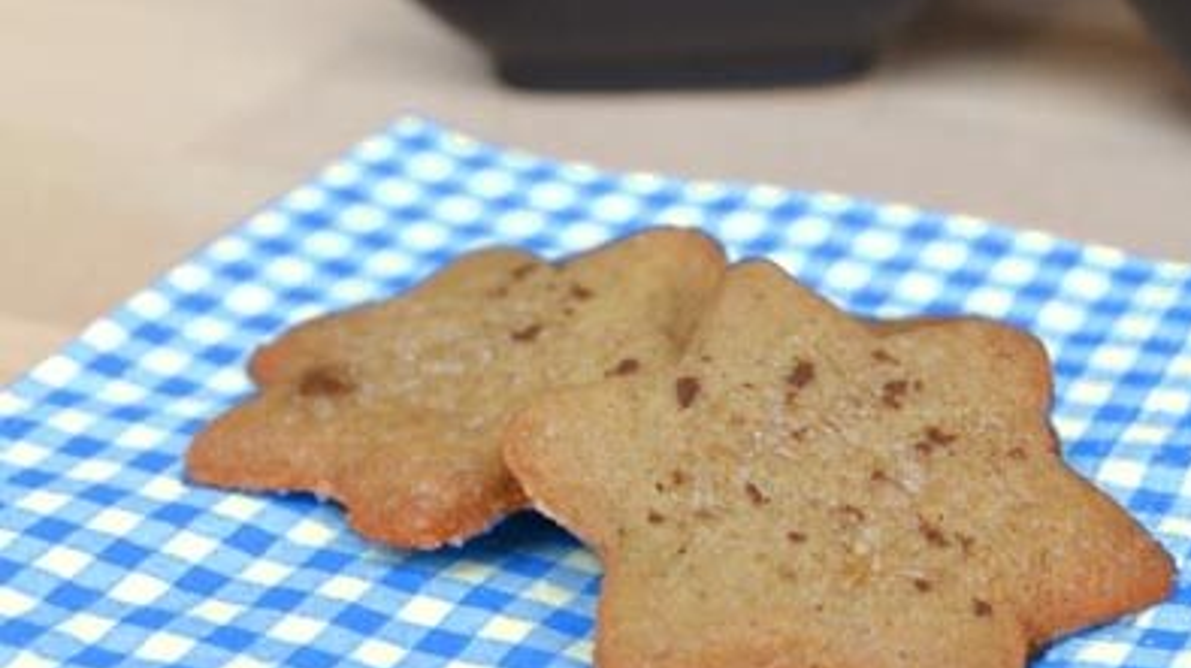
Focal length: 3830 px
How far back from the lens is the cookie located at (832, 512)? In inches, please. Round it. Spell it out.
sixteen inches
